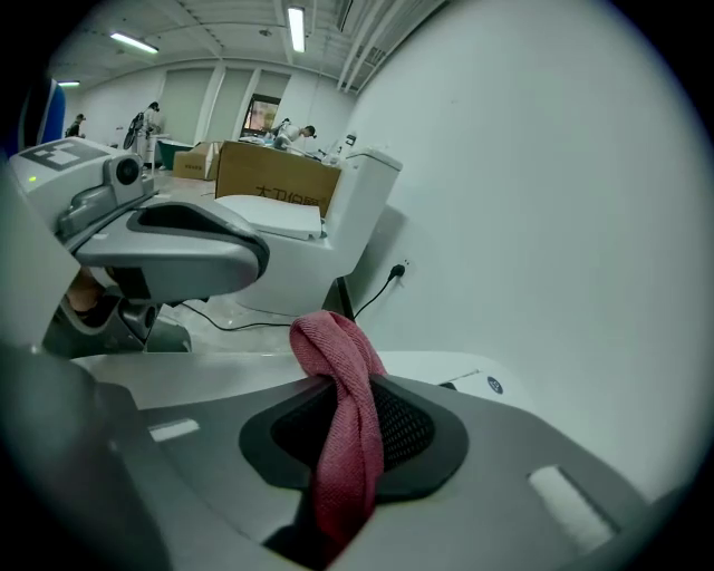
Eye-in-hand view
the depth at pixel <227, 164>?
In this image, the depth of pixel <227, 164> is roughly 59 centimetres.
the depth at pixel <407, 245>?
In this image, the depth of pixel <407, 245> is roughly 52 centimetres.
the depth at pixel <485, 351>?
In this image, the depth of pixel <485, 351> is roughly 26 centimetres.
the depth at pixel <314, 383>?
In this image, the depth of pixel <314, 383> is roughly 9 centimetres.
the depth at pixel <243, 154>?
In this image, the depth of pixel <243, 154> is roughly 59 centimetres.
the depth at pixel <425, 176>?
In this image, the depth of pixel <425, 176> is roughly 48 centimetres.
